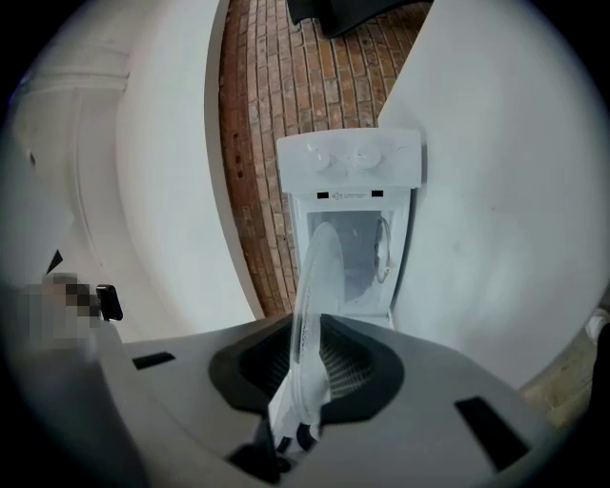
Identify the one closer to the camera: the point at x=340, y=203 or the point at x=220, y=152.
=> The point at x=340, y=203.
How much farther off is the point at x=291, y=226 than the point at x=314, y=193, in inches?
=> Around 16.2 inches.
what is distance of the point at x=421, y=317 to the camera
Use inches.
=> Around 7.9 inches.
